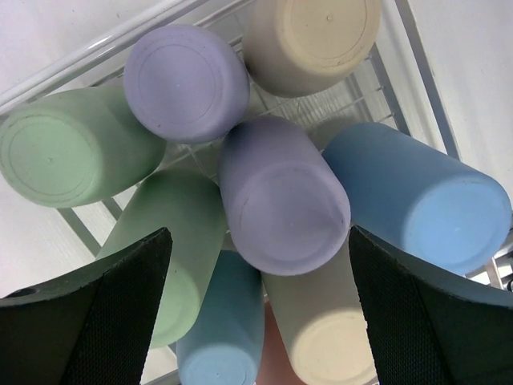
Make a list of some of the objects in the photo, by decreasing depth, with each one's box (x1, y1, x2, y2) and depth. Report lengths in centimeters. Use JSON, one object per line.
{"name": "white wire rack", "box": [0, 0, 513, 385], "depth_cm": 30.5}
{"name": "green plastic cup", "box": [97, 168, 228, 347], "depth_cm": 21.1}
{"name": "blue plastic cup", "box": [176, 251, 264, 385], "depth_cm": 20.2}
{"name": "beige plastic cup", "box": [262, 242, 376, 385], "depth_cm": 17.5}
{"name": "blue plastic cup", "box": [323, 123, 511, 274], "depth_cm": 15.7}
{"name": "green plastic cup", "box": [0, 87, 166, 208], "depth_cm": 15.5}
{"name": "purple plastic cup", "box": [218, 116, 350, 276], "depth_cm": 15.1}
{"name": "beige plastic cup", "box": [242, 0, 381, 97], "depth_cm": 15.0}
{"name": "purple plastic cup", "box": [123, 25, 249, 144], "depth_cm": 15.0}

